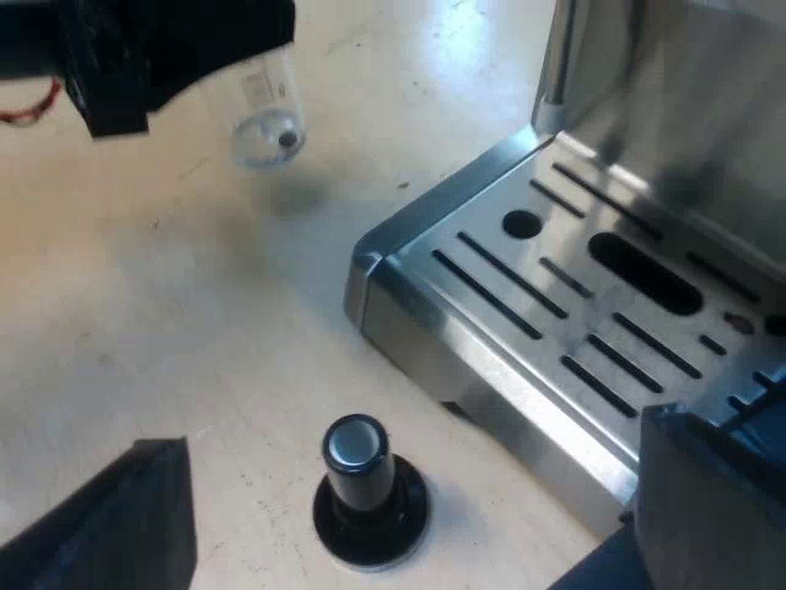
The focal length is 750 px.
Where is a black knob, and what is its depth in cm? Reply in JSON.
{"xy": [372, 497], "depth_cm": 29.0}
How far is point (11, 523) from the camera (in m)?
0.340
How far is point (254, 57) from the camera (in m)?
0.320
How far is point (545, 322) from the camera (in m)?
0.316
